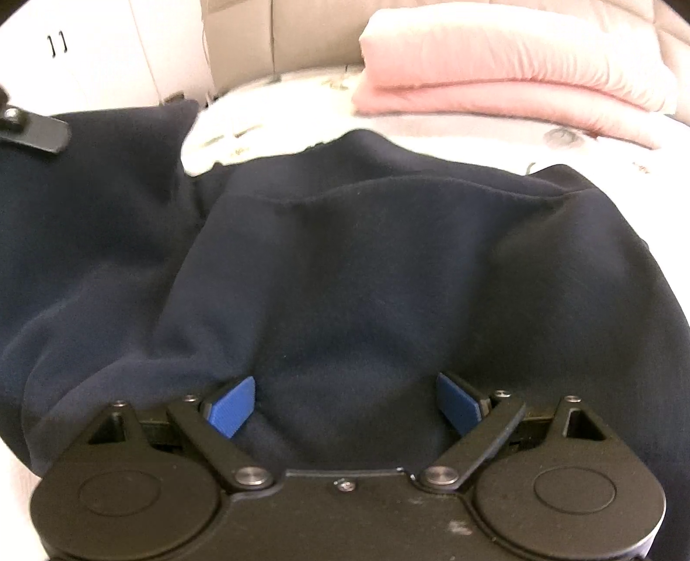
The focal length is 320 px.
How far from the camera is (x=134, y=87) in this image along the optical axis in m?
1.053

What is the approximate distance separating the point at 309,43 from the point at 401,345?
1.004m

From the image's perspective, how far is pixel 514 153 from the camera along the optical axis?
0.327m

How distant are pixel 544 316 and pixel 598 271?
36 millimetres

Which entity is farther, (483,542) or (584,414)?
(584,414)

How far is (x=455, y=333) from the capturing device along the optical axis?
0.433 feet

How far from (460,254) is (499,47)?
1.268 ft

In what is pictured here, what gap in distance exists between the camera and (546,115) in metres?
0.362

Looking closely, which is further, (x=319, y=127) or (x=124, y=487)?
(x=319, y=127)

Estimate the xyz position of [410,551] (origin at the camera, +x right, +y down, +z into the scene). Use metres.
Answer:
(0.010, 0.041, 0.036)

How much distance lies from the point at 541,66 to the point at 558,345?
42.5 cm

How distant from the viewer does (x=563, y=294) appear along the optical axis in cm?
11.4

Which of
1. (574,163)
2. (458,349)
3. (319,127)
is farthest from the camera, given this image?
(319,127)

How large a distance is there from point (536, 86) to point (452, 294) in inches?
16.47

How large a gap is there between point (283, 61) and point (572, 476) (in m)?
1.110

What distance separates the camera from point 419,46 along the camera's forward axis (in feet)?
1.153

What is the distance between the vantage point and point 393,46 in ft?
1.183

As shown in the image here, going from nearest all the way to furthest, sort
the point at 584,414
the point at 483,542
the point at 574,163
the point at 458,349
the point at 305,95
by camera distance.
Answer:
the point at 483,542, the point at 584,414, the point at 458,349, the point at 574,163, the point at 305,95

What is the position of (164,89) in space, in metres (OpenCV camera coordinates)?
(-0.857, -0.925, 1.164)

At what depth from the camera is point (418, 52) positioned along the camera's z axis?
35.6 cm

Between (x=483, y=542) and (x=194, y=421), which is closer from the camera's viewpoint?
(x=483, y=542)

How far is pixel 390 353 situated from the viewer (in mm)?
130

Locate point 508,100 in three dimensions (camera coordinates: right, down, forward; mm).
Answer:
(232, -265, 370)
